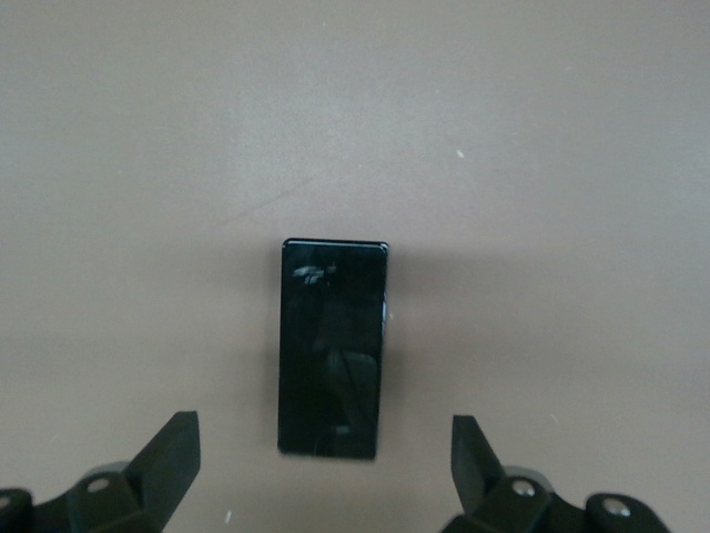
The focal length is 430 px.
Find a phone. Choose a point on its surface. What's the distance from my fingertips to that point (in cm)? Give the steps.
Where the fingertips would meet: pixel (329, 424), depth ≈ 16.4 cm
Phone: pixel (334, 304), depth ≈ 28.7 cm
Forward = object depth - fingertip depth = 28.7 - 16.4 = 12.3 cm
Right of the fingertips ≈ -0.5 cm
Down from the fingertips ≈ -3.5 cm
Distance = sqrt(forward^2 + right^2 + down^2) = sqrt(12.3^2 + (-0.5)^2 + (-3.5)^2) = 12.8 cm
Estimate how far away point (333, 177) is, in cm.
28.9
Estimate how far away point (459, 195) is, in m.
0.290
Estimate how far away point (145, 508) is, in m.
0.113
